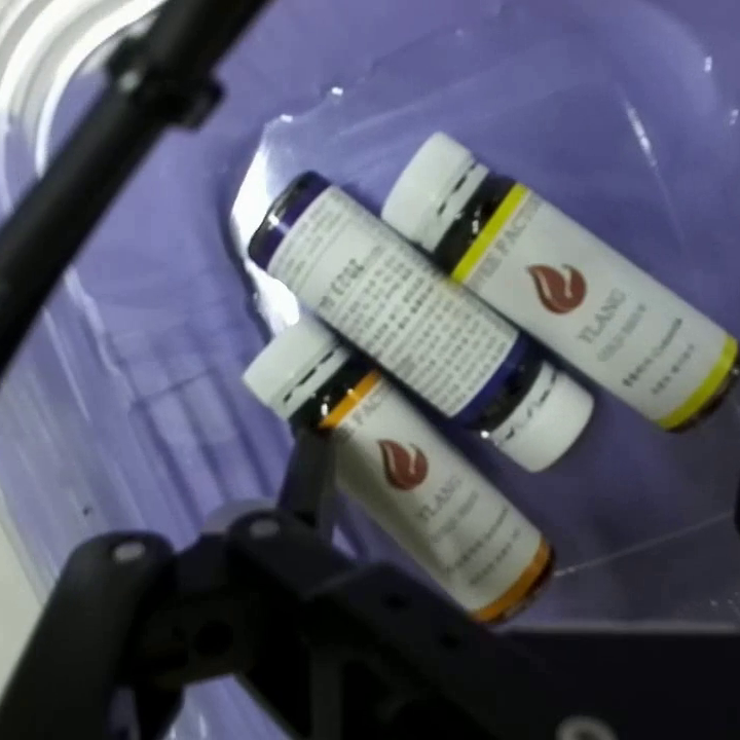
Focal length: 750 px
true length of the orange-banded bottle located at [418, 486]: 7.7cm.
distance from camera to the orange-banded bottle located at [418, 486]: 15.6cm.
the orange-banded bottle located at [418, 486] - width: 2.3cm.
